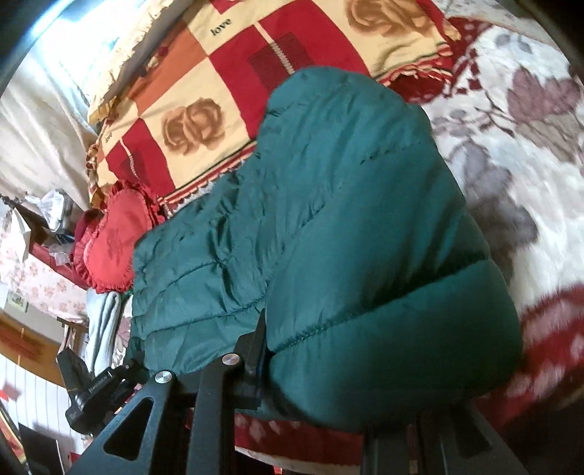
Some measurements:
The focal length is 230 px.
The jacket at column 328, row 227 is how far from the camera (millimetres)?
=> Relative to the camera, the jacket at column 328, row 227 sits at a depth of 95 millimetres.
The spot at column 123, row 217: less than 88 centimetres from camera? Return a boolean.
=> true
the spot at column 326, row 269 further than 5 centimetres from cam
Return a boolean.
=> true
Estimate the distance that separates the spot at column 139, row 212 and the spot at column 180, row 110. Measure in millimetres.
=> The estimated distance from the spot at column 180, row 110 to the spot at column 139, row 212 is 351 millimetres.
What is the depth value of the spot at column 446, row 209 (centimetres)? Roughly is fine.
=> Relative to the camera, the spot at column 446, row 209 sits at a depth of 7 centimetres.
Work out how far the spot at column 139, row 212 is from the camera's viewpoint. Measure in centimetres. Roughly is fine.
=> The distance from the camera to the spot at column 139, row 212 is 59 centimetres.
